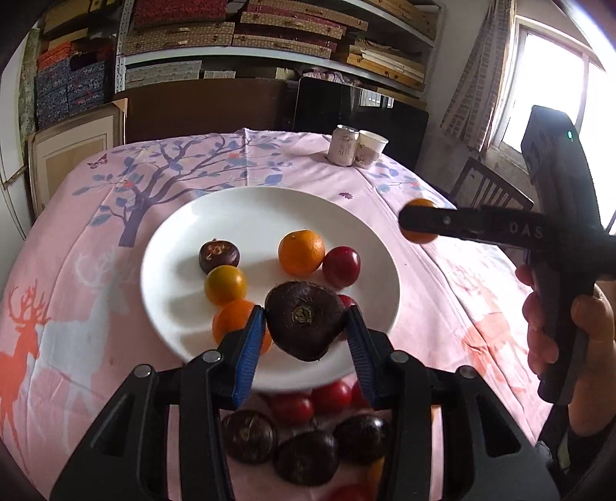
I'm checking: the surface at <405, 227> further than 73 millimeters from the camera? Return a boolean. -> True
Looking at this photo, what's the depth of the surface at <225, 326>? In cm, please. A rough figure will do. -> 15 centimeters
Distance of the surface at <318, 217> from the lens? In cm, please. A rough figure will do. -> 31 centimeters
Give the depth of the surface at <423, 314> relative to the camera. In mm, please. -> 244 millimeters
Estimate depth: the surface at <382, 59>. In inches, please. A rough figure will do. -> 40 inches
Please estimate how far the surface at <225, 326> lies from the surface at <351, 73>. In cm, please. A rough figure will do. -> 149 centimeters
